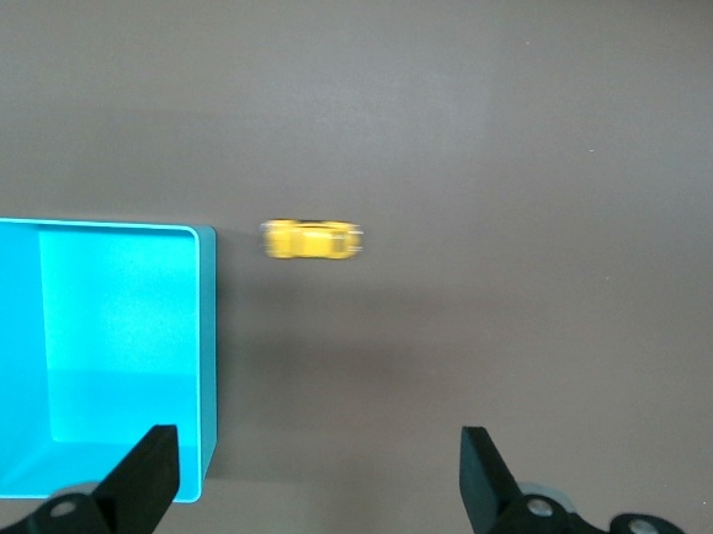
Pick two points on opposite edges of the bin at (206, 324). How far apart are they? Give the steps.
Physical size ≈ 31.9 cm
Edge pixels: (92, 222), (92, 481)
Apparent size = 481 - 222 = 259 px
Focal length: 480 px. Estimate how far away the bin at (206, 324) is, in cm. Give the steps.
Depth = focal length * physical size / apparent size = 480 * 31.9 / 259 = 59.1 cm
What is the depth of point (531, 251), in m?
0.605
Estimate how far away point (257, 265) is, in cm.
60.3
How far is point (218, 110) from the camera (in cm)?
57.1
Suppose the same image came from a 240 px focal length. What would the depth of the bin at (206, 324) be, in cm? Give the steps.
Depth = focal length * physical size / apparent size = 240 * 31.9 / 259 = 29.6 cm
